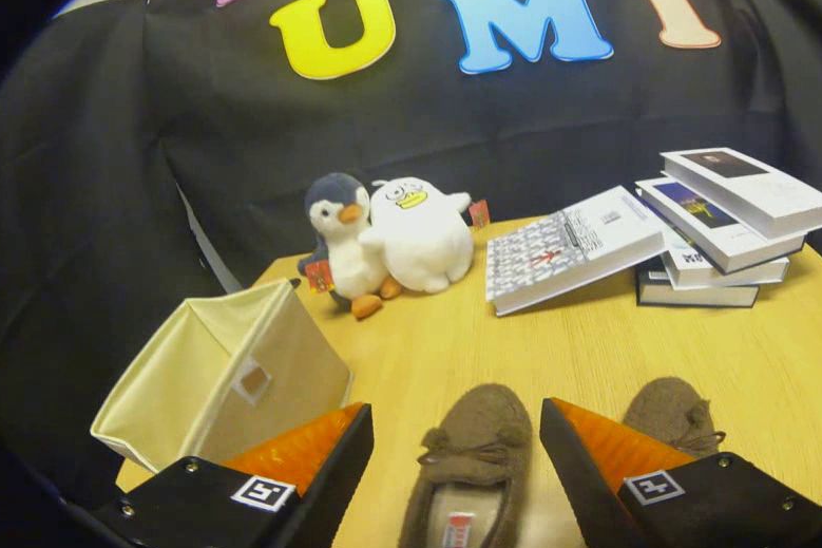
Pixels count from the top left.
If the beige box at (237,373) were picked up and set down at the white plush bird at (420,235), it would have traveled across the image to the right.
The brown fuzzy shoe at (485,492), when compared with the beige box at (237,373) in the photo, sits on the right.
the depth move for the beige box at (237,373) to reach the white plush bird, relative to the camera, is farther
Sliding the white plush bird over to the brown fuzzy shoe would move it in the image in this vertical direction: down.
